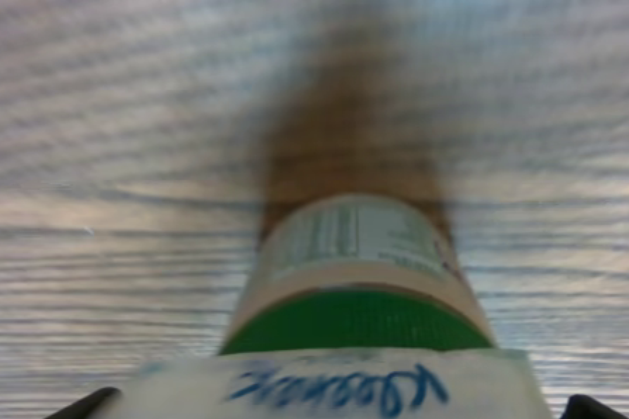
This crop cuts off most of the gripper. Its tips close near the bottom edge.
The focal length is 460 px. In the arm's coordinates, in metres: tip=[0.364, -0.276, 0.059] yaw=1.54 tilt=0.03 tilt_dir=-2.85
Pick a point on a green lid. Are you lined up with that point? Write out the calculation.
Green lid: at (359, 317)
Going straight down, the gripper lands at: (343, 276)
Offset right in the image ≈ 0.003 m
Offset up in the image ≈ 0.023 m (measured parallel to the ground, though from here the point appears below the landing spot)
Image right, in the arm's axes = (cos(yaw), sin(yaw)) = (cos(1.54), sin(1.54)) = (0.031, 1.000)
Image up, in the arm's axes = (-sin(yaw), cos(yaw)) = (-1.000, 0.031)
Move = offset right × image right + offset up × image up = 0.003 × (0.031, 1.000) + 0.023 × (-1.000, 0.031) = (-0.023, 0.004) m
Target = tip + move = (0.364, -0.276) + (-0.023, 0.004) = (0.341, -0.272) m
Length of the move = √((-0.023)² + 0.004²) = 0.023 m
Lined up (within 0.02 m)? 0.023 ≥ 0.02, so no
